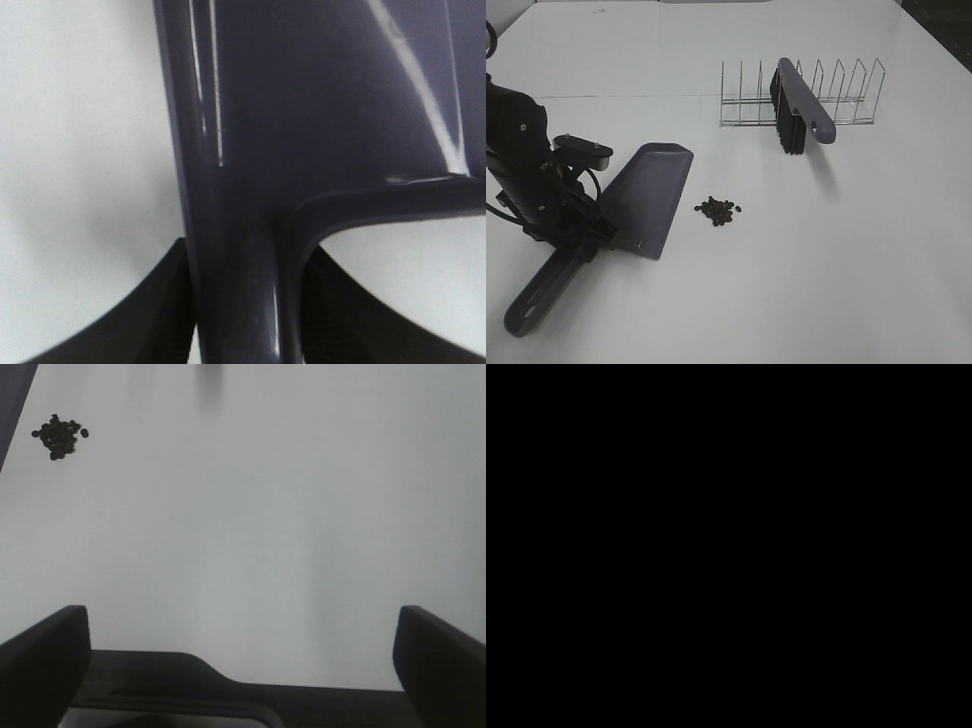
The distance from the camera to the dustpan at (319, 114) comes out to twelve centimetres.
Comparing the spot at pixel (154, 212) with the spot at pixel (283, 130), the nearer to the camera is the spot at pixel (283, 130).
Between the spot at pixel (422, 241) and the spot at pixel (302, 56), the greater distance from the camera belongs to the spot at pixel (422, 241).
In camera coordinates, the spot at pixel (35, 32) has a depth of thirteen centimetres.
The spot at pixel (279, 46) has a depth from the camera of twelve centimetres.
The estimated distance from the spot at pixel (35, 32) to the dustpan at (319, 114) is ten centimetres.
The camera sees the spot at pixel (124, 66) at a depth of thirteen centimetres.
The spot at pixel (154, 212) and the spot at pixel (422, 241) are eleven centimetres apart.
